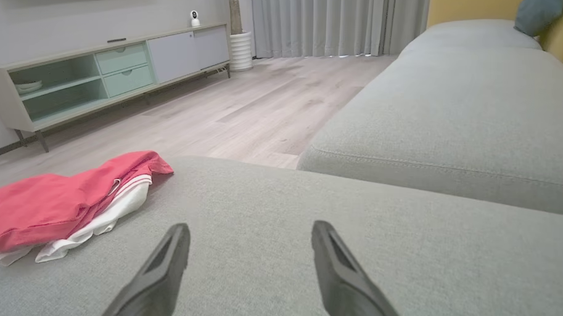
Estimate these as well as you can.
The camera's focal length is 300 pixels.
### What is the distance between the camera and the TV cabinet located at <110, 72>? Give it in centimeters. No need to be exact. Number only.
211

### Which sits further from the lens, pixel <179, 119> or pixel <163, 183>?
pixel <179, 119>

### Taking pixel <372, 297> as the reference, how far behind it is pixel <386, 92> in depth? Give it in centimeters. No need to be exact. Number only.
76

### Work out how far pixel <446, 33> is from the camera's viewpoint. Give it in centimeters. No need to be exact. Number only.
180

